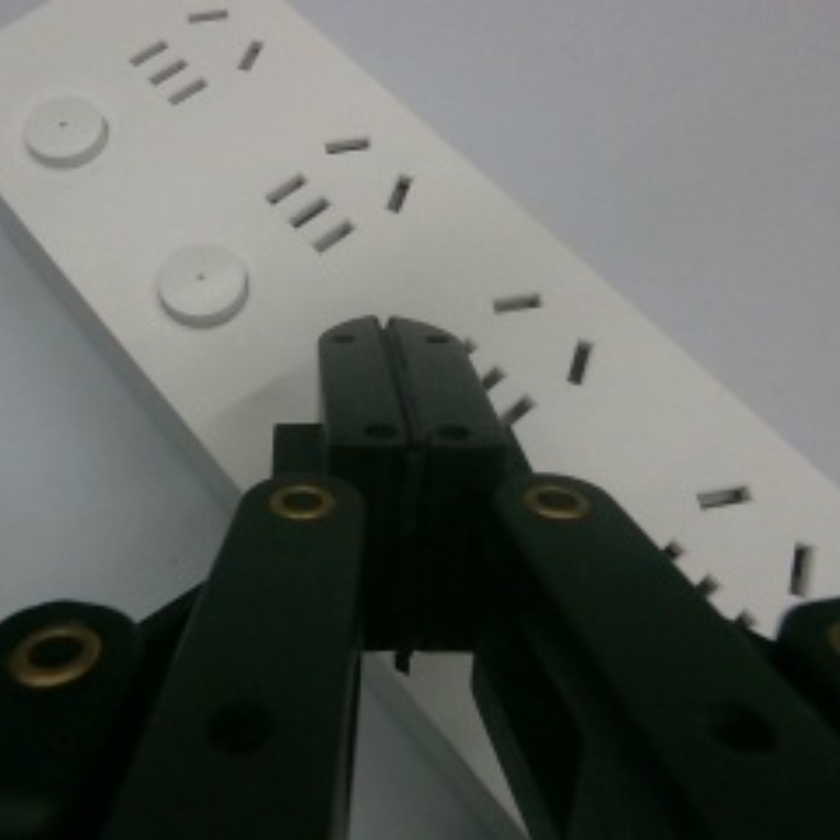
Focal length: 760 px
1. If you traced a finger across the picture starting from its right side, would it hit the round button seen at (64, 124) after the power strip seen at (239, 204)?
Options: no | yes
yes
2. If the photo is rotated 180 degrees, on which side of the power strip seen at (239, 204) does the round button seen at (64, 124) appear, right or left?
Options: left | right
right
